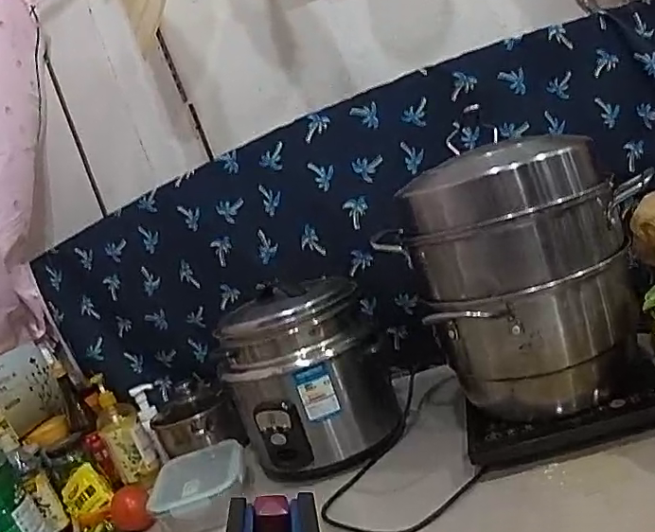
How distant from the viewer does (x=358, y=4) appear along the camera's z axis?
108.4 cm

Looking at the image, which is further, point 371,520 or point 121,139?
point 121,139

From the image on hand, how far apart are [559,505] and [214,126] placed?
94.9 centimetres

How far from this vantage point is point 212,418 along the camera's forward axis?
1030mm

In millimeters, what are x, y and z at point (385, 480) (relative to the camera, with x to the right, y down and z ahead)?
(83, 289, 761)

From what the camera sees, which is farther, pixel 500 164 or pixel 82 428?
pixel 82 428

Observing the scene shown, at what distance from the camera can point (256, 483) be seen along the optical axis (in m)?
0.883

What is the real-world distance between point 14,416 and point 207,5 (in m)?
0.930

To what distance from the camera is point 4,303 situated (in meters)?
1.092

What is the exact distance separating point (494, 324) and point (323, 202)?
47.0 cm

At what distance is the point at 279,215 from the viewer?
41.92 inches

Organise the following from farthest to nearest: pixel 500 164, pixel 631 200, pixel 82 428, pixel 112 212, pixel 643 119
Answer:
pixel 112 212
pixel 82 428
pixel 643 119
pixel 631 200
pixel 500 164

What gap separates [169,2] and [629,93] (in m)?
0.917

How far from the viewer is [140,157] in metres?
1.217

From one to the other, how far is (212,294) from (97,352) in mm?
319

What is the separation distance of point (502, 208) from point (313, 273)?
502 millimetres

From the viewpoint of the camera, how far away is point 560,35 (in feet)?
2.991

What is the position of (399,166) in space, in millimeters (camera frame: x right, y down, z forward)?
(126, -175, 1006)

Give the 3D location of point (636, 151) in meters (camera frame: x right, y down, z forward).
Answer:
(0.531, -0.215, 0.903)

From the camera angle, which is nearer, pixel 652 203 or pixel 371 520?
pixel 371 520

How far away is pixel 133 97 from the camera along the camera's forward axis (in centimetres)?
119.8

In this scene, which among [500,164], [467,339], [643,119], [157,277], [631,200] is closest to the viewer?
[500,164]

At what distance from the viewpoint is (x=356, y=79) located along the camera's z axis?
1.112 meters
